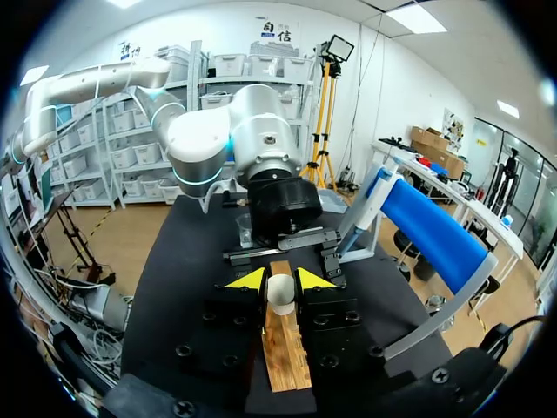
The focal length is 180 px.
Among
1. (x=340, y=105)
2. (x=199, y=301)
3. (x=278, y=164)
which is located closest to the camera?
(x=278, y=164)

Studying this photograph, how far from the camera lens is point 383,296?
0.354m

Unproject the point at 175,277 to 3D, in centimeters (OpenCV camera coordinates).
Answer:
(-25.9, 17.9, 36.5)

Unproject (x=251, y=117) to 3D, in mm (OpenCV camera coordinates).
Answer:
(-45, -126, 246)

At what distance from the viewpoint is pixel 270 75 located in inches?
56.61

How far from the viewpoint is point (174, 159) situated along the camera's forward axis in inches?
9.72

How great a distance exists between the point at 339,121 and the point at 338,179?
0.898 meters

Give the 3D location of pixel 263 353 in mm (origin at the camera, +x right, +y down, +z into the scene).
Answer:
(-34, 268, 247)

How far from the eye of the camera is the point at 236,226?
21.97 inches

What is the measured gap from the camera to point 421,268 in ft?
3.973

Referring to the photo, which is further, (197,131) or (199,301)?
(199,301)

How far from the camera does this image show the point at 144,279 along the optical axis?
1.092 ft

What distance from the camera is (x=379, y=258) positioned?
46.6 centimetres

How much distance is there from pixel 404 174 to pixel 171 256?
324.6cm

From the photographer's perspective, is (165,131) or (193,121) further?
(165,131)

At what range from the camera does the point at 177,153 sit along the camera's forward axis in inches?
9.25

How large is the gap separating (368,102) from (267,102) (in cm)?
264.9

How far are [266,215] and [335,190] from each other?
237.9cm

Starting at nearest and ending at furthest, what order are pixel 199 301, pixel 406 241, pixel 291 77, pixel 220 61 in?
pixel 199 301, pixel 406 241, pixel 220 61, pixel 291 77

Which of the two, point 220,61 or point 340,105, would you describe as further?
point 340,105

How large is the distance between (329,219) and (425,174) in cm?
153.6

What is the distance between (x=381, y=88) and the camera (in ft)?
6.789

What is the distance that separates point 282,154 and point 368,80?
2.749 m
